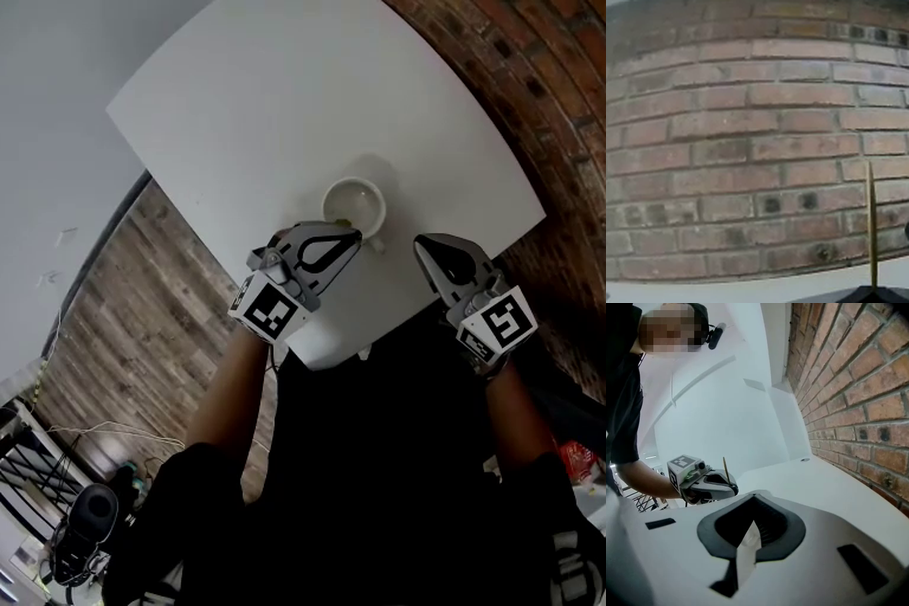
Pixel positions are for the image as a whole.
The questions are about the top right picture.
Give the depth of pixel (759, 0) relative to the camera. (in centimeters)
53.2 centimeters.

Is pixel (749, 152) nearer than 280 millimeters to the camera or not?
No.

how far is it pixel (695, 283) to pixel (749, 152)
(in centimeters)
30.9 centimeters.

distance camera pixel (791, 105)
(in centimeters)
47.9 centimeters.

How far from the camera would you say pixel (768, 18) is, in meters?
0.520 meters.

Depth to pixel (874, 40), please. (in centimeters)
47.1 centimeters.

